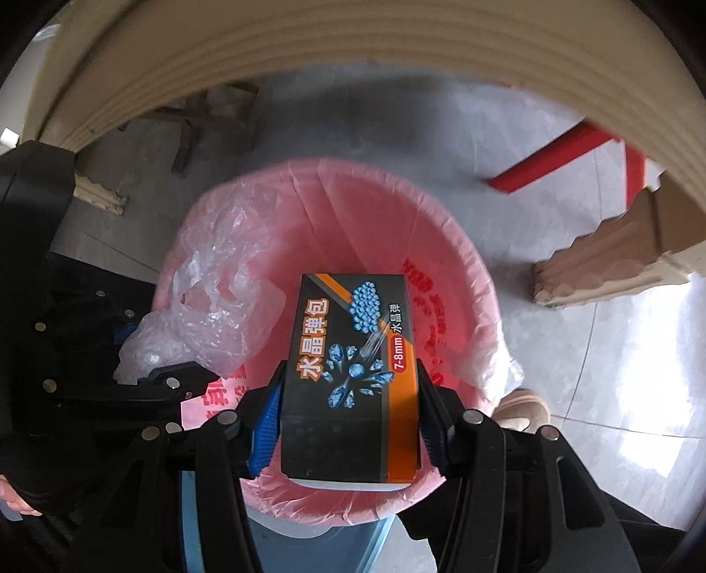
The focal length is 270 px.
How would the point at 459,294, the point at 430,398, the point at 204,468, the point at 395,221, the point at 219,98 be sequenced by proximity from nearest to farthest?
the point at 204,468 < the point at 430,398 < the point at 459,294 < the point at 395,221 < the point at 219,98

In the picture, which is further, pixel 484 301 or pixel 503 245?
pixel 503 245

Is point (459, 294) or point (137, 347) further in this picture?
point (459, 294)

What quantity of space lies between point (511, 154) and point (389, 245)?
0.404 metres

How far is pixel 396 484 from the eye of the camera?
3.05 inches

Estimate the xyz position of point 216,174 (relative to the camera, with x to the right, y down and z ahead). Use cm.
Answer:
(-31.7, -29.4, 54.3)

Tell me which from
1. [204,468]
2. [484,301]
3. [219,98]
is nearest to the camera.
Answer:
[204,468]

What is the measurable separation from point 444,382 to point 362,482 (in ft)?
0.437

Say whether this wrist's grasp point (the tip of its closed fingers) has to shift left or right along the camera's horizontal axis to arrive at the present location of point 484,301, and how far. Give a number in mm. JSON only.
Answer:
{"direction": "right", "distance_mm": 70}

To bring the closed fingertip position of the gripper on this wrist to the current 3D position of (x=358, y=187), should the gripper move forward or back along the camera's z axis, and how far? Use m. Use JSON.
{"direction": "forward", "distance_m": 0.038}

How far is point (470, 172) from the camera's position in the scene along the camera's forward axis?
414 millimetres

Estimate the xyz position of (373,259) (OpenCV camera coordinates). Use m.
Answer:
(0.025, -0.040, 0.283)

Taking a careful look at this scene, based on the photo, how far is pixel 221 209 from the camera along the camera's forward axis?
0.180 metres

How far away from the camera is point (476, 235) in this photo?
1.309 feet

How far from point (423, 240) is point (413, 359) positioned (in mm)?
95

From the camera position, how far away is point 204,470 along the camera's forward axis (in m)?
0.049

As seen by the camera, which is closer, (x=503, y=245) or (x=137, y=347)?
(x=137, y=347)

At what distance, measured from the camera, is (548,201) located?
37.4 cm

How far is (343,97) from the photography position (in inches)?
19.51

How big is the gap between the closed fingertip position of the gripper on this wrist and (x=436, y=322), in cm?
13.4

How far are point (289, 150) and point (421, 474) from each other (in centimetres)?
58.2

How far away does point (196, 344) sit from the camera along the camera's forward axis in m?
0.124

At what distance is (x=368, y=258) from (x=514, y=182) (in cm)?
29.7

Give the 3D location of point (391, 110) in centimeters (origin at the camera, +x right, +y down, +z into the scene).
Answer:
(8.8, -39.0, 46.4)

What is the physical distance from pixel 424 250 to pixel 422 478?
0.476 ft

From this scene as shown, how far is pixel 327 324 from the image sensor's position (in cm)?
11.2

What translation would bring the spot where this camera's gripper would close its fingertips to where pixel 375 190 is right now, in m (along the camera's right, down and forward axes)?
(0.015, -0.104, 0.032)
